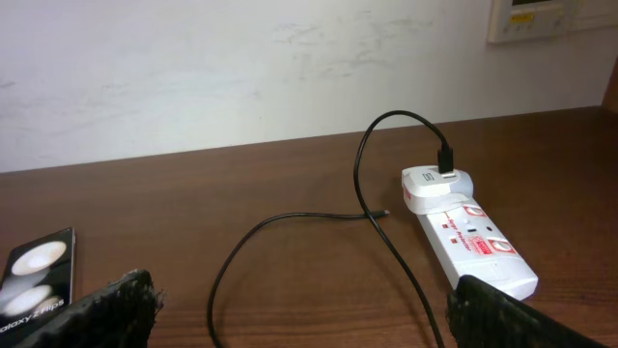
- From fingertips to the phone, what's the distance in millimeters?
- Approximately 408 millimetres.
